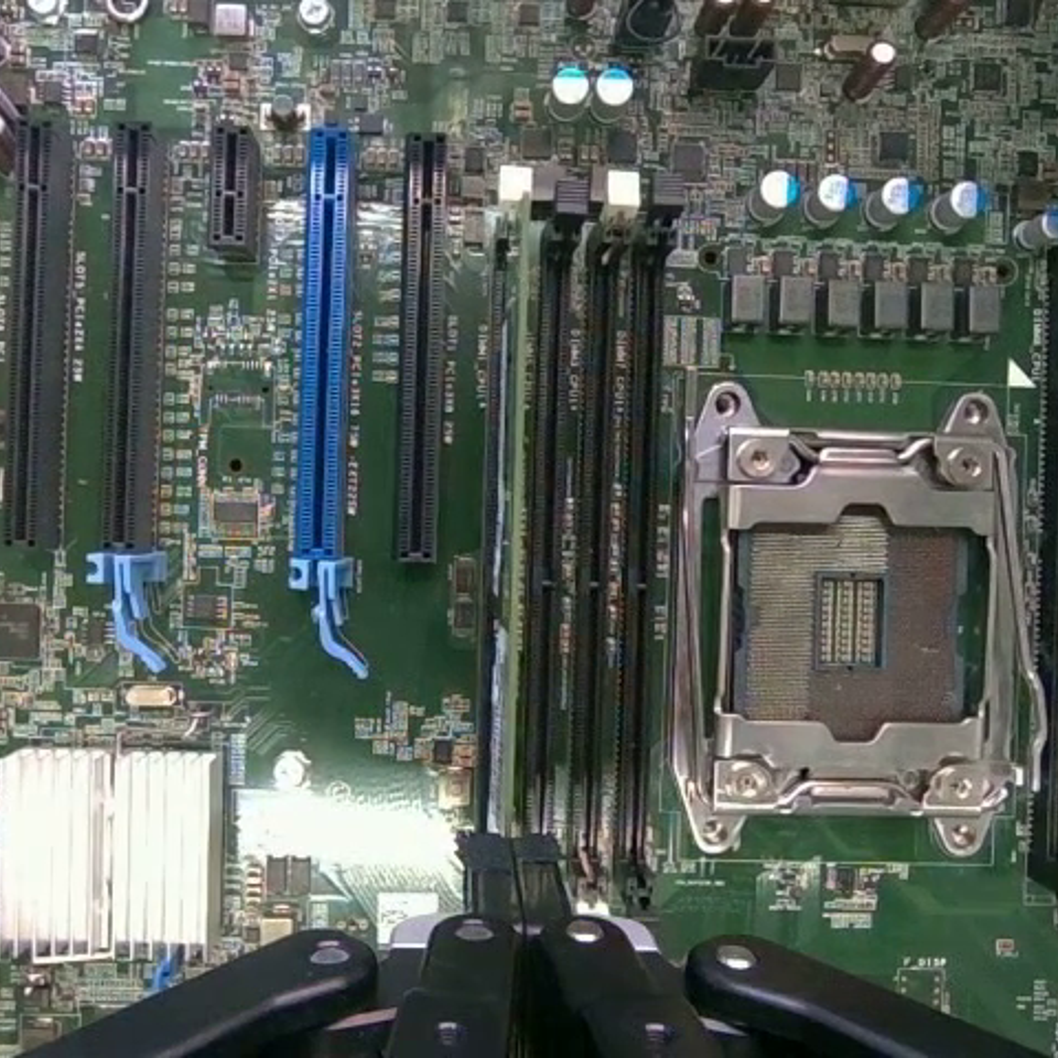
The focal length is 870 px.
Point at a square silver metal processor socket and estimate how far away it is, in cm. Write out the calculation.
Pixel: (849, 662)
Opposite edges: (856, 814), (863, 433)
Size in the image = √((863 - 856)² + (814 - 433)²) = 381 px
Actual size ≈ 8.4 cm
Depth = focal length × actual size / size in the image = 870 × 8.4 / 381 = 19.2 cm
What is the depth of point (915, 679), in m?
0.192
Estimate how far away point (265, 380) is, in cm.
19.1
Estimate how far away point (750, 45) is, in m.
0.184
